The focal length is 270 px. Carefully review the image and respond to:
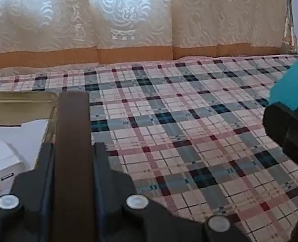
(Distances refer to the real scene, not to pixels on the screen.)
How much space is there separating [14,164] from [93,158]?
5.32 inches

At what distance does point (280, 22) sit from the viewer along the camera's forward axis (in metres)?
0.561

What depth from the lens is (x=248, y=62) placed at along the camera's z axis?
0.529 metres

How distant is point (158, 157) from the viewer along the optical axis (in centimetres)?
27.4

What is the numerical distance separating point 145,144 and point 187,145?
0.152ft

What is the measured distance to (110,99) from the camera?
37.7 cm

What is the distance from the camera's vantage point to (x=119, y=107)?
1.171ft

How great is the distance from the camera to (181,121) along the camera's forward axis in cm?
33.6

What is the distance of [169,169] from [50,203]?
18.6 cm

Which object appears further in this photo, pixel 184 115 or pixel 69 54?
pixel 69 54

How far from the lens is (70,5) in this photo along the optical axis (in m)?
0.399

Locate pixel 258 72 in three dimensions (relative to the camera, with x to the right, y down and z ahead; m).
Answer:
(0.219, -0.085, 0.490)

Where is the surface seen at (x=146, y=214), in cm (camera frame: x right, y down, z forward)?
(0.1, 2.8, 7.7)

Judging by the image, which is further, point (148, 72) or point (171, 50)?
point (171, 50)

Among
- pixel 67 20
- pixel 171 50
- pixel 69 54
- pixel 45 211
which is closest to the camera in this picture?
pixel 45 211

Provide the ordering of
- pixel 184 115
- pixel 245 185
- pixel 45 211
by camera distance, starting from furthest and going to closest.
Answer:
1. pixel 184 115
2. pixel 245 185
3. pixel 45 211

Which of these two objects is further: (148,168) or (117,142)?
(117,142)

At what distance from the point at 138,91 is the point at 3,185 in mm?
249

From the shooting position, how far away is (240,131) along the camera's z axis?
0.321 m

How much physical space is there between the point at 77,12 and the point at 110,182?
39.5 cm

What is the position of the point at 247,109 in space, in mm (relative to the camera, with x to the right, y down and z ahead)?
(142, -12, 366)

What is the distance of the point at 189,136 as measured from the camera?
311mm

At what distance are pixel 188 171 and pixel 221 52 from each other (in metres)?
0.365
